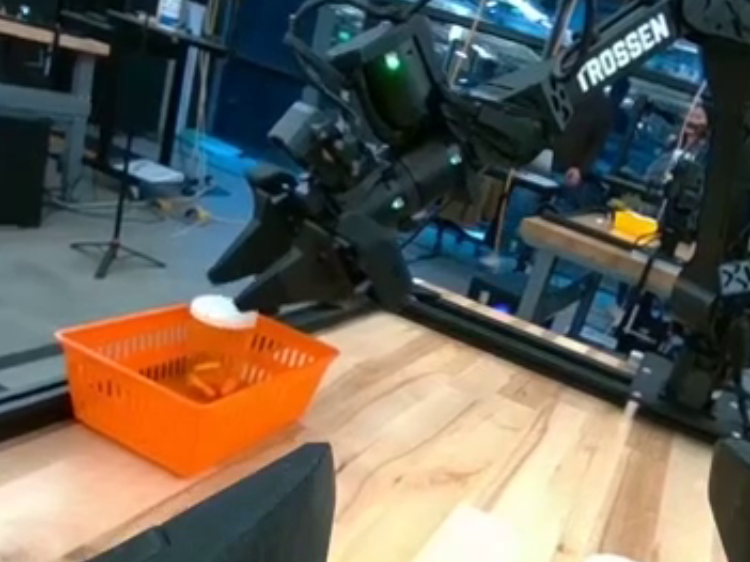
The white cap at 216,313 lies ahead of the gripper tips, along the gripper axis, by 35.3 centimetres.
The axial distance from the jaws to the basket at 201,430 is 24.5 centimetres.
To center on the basket at 201,430, the arm must translate left.
